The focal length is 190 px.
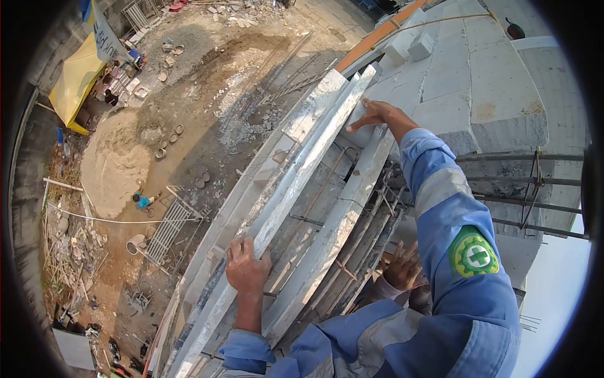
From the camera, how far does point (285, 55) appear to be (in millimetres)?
5280

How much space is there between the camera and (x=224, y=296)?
40.4 centimetres

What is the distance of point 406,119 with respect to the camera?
33.5 centimetres

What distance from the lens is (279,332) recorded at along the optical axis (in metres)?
0.381

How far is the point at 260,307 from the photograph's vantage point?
0.372 meters

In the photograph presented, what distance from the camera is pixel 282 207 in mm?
451

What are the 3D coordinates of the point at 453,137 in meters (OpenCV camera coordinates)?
(0.327, -0.118, 0.305)

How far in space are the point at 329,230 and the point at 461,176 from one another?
0.339 meters

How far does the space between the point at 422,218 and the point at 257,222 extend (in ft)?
1.310

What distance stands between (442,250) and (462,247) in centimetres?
2.4

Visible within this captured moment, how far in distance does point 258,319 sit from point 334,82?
2.331 feet

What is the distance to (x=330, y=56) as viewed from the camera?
5651 mm

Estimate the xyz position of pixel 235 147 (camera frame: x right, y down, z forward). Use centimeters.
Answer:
(-194.1, -133.6, 542.5)

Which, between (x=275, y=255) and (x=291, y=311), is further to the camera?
(x=275, y=255)

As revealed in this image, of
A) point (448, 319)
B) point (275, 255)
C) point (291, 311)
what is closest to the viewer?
point (448, 319)

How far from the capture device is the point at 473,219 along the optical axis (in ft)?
0.488

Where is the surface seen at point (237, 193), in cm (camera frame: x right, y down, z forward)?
(-101.8, 0.9, 300.0)

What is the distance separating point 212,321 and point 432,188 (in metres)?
0.568

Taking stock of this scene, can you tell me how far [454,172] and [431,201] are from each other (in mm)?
55

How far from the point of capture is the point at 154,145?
417.7cm

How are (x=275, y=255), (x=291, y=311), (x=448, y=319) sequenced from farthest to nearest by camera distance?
(x=275, y=255), (x=291, y=311), (x=448, y=319)
